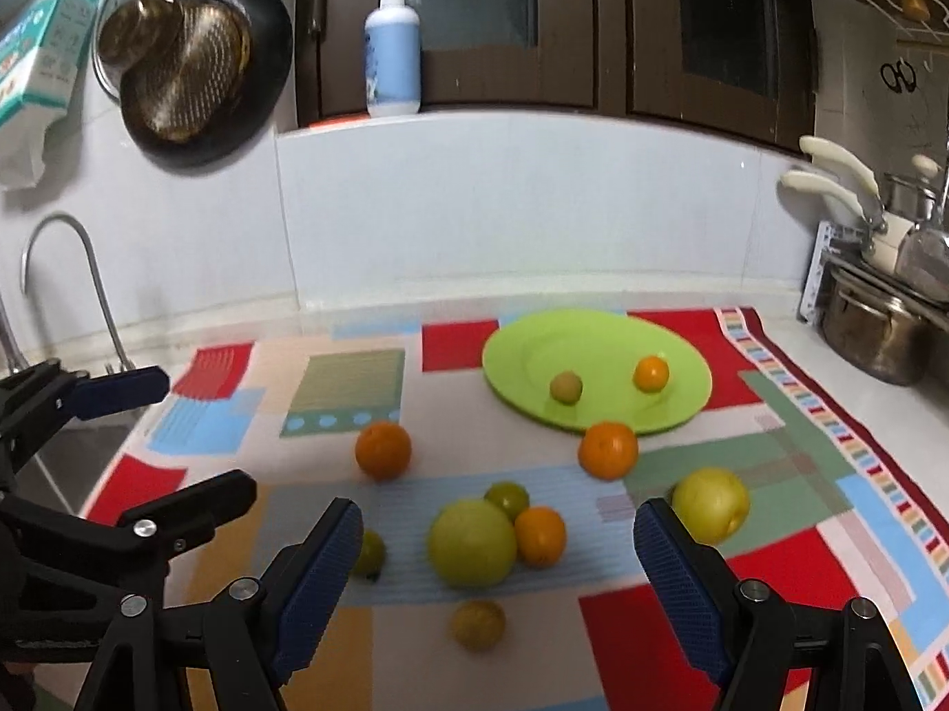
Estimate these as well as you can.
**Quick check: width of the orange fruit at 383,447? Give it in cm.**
about 4.0 cm

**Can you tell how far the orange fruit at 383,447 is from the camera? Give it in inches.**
about 10.8 in

